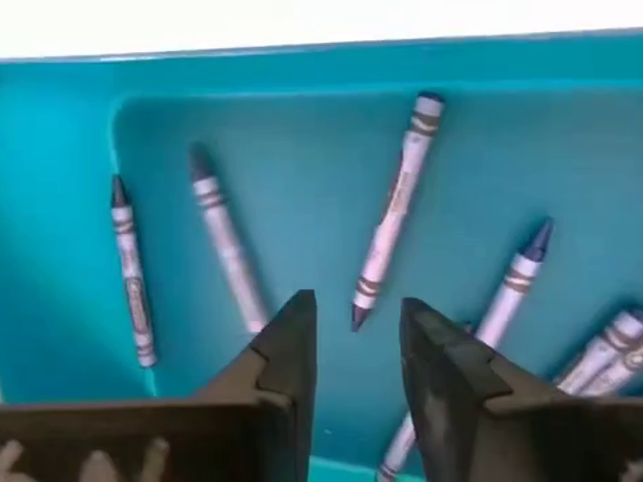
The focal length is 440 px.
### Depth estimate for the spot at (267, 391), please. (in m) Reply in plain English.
Seen from the camera, the spot at (267, 391) lies at a depth of 0.059 meters.

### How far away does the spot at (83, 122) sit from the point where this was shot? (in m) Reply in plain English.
The range from the camera to the spot at (83, 122) is 0.160 meters.

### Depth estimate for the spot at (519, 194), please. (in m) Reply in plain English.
Measured from the camera, the spot at (519, 194) is 0.140 meters away.

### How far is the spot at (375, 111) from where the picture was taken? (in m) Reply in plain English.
The picture puts the spot at (375, 111) at a depth of 0.145 meters.

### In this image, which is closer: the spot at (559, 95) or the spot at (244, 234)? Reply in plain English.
Comparing the spot at (559, 95) and the spot at (244, 234), the smaller distance from the camera belongs to the spot at (559, 95).

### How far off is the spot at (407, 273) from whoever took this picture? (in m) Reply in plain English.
The distance between the lens and the spot at (407, 273) is 0.158 meters.

